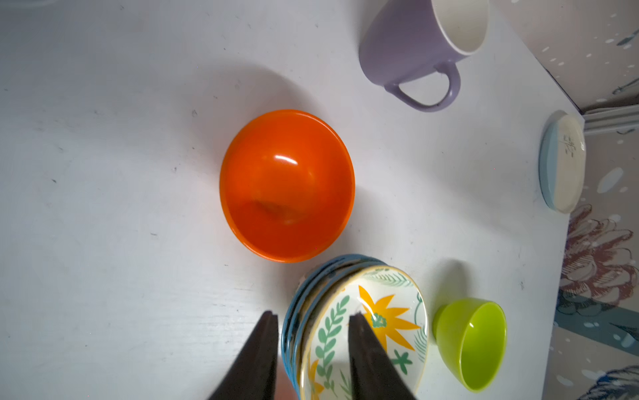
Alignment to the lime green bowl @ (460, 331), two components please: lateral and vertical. Right by 184 mm, down by 184 mm.
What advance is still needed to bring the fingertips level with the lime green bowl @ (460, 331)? 119 mm.
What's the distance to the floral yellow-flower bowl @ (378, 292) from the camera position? 212 mm.
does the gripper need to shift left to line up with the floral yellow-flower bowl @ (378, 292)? No.
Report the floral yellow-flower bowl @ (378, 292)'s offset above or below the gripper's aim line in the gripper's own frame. Down by 84 mm.
